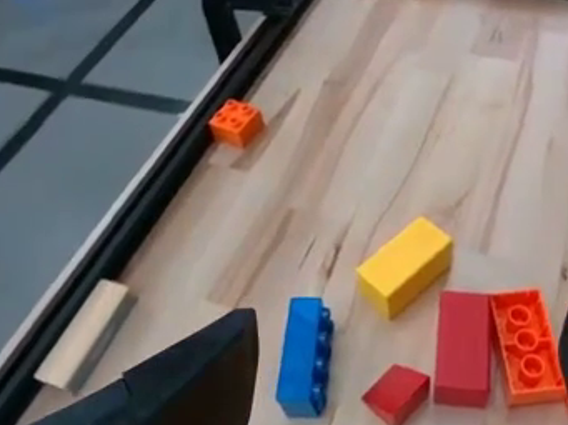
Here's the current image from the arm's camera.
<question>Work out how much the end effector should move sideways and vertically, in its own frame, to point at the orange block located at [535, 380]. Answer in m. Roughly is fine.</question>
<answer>right: 0.09, then down: 0.12</answer>
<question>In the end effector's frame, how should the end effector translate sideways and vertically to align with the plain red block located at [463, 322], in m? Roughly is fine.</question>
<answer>right: 0.05, then down: 0.10</answer>
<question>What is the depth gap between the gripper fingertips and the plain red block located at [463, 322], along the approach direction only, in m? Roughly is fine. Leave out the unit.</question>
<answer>0.18</answer>
